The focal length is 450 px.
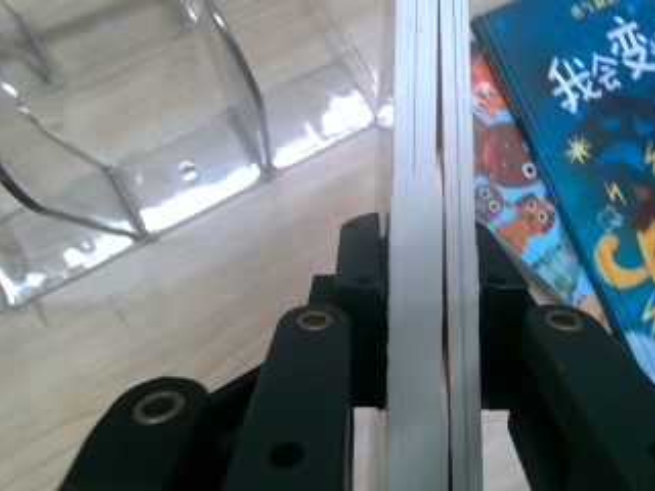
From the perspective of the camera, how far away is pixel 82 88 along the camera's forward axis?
0.867 feet

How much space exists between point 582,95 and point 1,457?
0.390 meters

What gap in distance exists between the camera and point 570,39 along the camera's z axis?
0.866 feet

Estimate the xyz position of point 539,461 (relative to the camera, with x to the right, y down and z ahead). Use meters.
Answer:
(0.034, 0.035, 0.069)

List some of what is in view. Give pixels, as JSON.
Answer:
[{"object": "clear plastic book stand", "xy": [117, 134]}]

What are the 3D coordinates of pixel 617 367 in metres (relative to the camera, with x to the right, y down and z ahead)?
(0.042, 0.018, 0.060)

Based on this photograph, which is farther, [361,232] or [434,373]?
[361,232]

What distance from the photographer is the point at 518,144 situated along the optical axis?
0.266 metres

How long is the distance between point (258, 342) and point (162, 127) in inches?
5.40

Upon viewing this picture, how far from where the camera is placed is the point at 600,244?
0.259 meters

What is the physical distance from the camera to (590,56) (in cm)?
26.5

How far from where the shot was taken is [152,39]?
269 mm

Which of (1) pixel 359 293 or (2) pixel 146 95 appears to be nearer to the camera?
(1) pixel 359 293

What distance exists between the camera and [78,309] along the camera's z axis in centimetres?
25.8

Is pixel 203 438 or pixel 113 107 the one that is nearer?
pixel 203 438

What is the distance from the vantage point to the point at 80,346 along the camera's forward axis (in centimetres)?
25.7

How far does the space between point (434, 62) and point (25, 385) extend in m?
0.273

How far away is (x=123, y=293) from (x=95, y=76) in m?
0.125
